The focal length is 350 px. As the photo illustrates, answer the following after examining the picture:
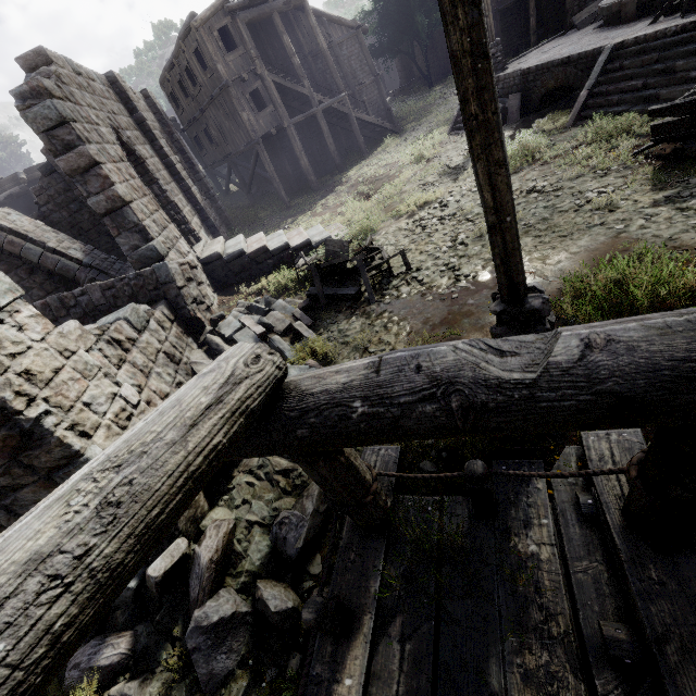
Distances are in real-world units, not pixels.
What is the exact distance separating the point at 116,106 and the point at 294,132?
35.4 ft

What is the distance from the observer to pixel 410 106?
2727 centimetres

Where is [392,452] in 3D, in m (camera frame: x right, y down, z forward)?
(0.55, 1.31, 4.35)

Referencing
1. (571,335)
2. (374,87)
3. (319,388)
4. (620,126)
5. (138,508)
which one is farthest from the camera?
(374,87)

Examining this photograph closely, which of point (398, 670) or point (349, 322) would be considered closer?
point (398, 670)

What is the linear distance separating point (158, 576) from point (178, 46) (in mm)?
25608

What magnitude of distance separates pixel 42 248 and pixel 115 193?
9.63m

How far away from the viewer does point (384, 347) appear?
647cm

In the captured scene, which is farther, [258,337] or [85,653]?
[258,337]

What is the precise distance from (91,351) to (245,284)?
289 inches

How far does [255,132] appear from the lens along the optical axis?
1953 centimetres

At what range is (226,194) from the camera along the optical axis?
27.3 m

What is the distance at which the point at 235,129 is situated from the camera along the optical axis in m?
20.5

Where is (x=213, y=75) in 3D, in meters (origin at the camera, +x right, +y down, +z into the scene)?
(-7.19, -14.58, 18.62)

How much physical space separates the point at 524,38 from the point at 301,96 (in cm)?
2207

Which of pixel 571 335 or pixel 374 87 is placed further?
pixel 374 87

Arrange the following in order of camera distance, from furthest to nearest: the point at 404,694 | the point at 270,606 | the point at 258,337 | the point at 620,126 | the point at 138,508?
the point at 620,126 > the point at 258,337 > the point at 270,606 > the point at 404,694 > the point at 138,508

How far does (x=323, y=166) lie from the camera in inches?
963

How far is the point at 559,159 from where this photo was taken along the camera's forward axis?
31.9 ft

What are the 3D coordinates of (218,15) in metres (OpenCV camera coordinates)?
(-6.53, -16.69, 17.48)

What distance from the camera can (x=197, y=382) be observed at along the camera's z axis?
67.0 inches

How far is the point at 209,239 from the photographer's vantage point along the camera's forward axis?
48.6ft

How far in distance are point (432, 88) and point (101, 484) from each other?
138ft
